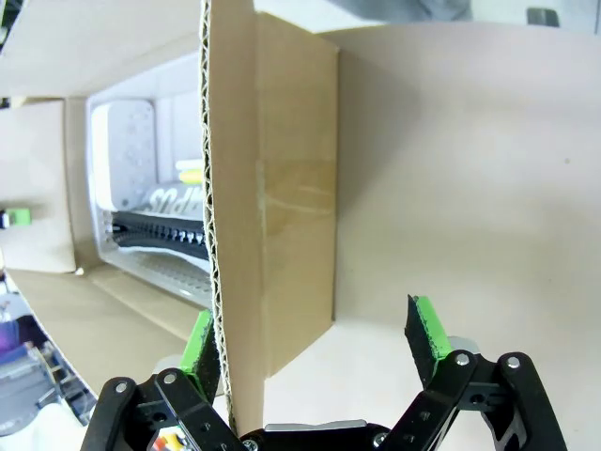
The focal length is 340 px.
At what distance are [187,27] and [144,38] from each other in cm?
3.7

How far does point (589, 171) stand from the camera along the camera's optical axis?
16.9 centimetres

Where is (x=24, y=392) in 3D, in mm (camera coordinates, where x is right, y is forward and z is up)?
(-3368, 2829, -1938)

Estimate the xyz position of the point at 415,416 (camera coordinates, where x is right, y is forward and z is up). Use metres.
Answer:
(0.029, 0.074, -0.046)

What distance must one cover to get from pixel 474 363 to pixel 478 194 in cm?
16.2

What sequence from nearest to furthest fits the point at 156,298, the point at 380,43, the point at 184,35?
the point at 184,35
the point at 380,43
the point at 156,298

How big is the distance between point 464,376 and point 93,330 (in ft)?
0.895

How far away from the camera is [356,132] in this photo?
0.264 metres

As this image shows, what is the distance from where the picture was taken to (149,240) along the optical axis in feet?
1.107

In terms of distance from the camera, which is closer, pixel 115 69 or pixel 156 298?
pixel 115 69

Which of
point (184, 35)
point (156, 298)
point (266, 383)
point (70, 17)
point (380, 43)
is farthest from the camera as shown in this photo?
point (266, 383)

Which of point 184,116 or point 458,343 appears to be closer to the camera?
point 458,343

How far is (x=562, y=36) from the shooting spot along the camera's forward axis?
15.6cm

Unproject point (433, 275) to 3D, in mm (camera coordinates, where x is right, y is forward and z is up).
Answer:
(103, 252, -33)

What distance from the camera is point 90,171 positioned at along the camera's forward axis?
0.405 metres

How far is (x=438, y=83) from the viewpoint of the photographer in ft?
0.716

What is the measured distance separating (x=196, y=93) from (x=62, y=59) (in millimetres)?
163

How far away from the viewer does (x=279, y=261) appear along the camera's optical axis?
8.81 inches

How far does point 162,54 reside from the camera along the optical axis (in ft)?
0.806

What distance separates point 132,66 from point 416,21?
0.854ft

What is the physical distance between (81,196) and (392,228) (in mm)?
406

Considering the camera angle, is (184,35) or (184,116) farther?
(184,116)

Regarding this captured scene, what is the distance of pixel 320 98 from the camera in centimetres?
23.9
